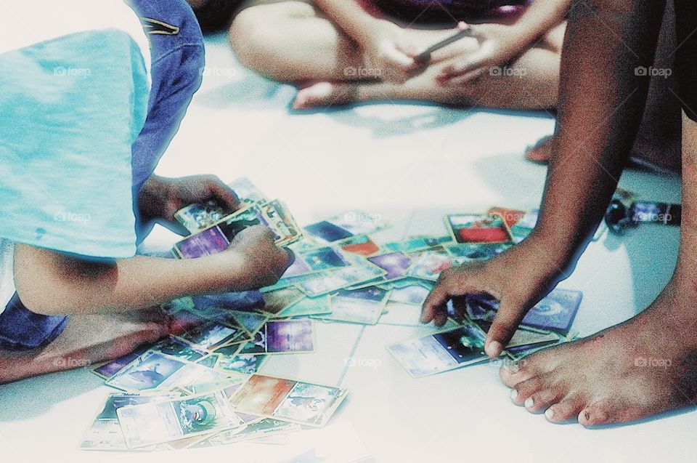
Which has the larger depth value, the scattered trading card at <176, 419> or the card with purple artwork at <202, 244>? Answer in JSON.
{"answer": "card with purple artwork"}
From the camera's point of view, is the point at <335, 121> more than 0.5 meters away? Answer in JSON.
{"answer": true}
